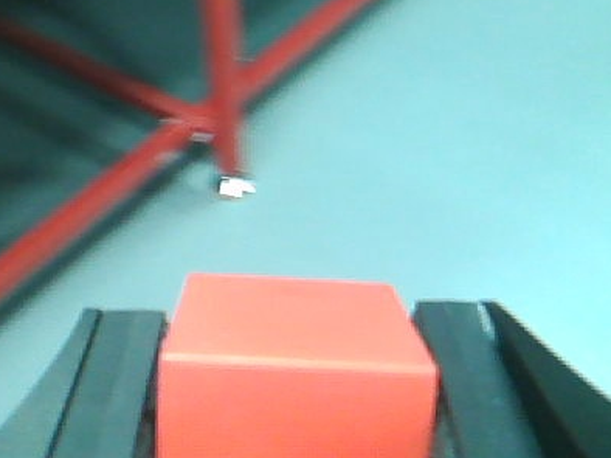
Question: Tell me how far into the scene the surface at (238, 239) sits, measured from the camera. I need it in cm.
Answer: 142.8 cm

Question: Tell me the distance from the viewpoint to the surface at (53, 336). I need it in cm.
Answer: 129.0 cm

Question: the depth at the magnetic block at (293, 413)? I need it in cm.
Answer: 10.2 cm

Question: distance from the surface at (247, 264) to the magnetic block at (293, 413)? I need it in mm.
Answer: 1287 mm

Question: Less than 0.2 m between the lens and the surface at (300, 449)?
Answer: yes

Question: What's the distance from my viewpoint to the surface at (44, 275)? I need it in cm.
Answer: 137.3 cm

